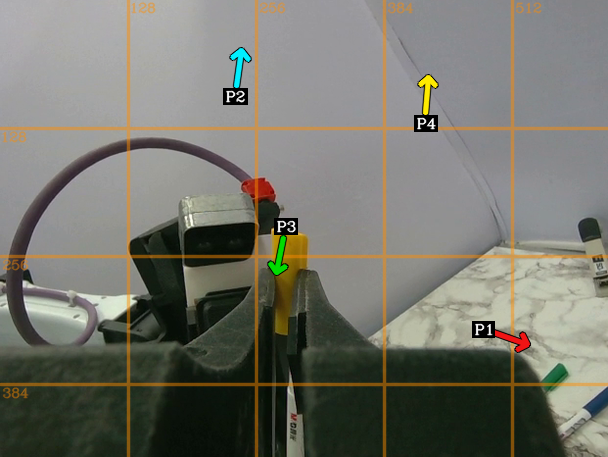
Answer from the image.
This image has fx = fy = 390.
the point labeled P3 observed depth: 134 mm
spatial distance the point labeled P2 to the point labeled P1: 701 mm
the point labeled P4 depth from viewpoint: 813 mm
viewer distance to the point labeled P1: 531 mm
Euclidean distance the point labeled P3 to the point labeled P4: 805 mm
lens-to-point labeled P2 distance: 745 mm
